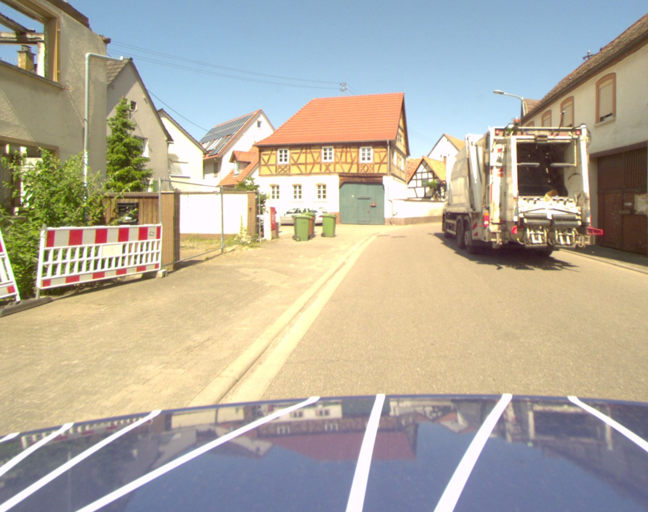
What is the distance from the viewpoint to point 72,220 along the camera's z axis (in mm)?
7112

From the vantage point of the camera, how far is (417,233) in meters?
20.4

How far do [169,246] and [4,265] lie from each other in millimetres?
2725

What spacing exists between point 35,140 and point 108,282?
2.97 m

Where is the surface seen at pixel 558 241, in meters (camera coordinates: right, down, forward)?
(4.69, -0.25, 6.84)

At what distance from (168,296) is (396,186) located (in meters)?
23.9

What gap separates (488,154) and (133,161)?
1491cm

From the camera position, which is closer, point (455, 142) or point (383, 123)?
point (383, 123)

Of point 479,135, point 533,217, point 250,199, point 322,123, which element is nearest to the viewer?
point 533,217

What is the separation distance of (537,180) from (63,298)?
10170mm

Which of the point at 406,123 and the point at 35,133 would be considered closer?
the point at 35,133

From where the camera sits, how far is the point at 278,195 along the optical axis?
31.4 m

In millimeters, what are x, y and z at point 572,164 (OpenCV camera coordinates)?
(6262, -2247, 8338)

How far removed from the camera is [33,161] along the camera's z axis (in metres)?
9.01

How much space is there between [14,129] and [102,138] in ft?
7.05

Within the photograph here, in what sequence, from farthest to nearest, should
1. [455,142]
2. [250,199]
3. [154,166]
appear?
[455,142]
[154,166]
[250,199]

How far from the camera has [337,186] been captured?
29.1 m

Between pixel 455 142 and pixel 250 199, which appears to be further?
pixel 455 142

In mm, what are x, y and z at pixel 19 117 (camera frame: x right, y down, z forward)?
(-5165, -2436, 7128)

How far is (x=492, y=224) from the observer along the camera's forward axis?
305 inches

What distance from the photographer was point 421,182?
114ft

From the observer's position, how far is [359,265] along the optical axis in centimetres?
1060

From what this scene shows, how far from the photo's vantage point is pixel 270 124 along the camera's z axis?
4370cm
